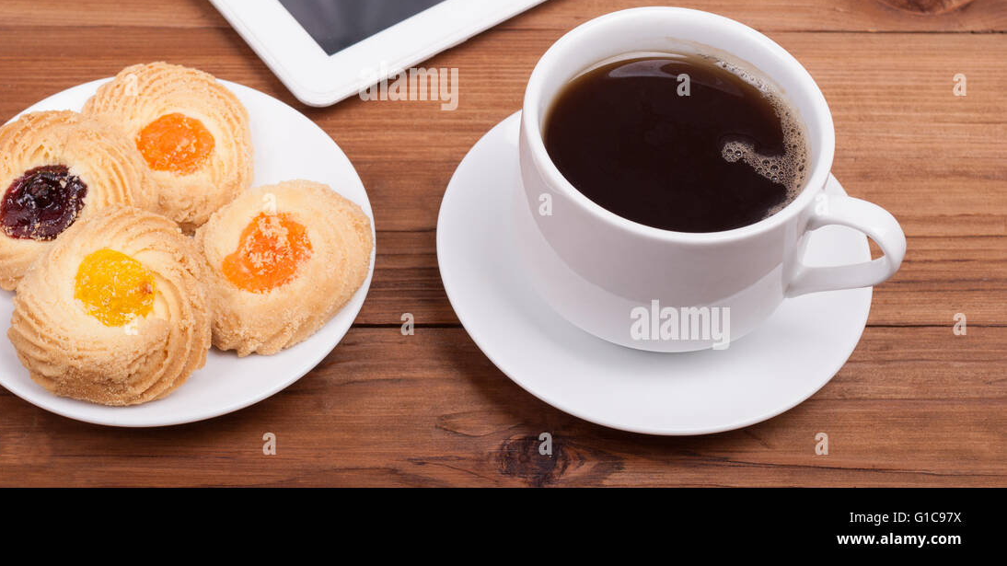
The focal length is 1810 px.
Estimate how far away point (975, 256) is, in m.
0.63
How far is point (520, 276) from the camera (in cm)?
59.1
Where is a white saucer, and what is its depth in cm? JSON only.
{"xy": [607, 363], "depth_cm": 57.0}
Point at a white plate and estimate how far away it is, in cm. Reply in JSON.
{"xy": [222, 371], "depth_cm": 56.7}
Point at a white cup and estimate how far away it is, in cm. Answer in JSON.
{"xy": [685, 259], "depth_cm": 52.8}
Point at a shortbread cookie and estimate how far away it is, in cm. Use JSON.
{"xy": [42, 188], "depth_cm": 58.5}
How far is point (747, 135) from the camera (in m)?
0.56
